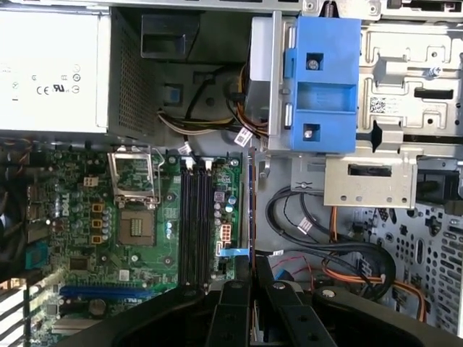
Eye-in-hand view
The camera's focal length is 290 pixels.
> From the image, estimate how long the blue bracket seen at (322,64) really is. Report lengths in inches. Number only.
3.2
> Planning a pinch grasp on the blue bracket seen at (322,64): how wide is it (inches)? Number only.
1.6
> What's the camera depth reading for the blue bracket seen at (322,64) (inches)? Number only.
6.9
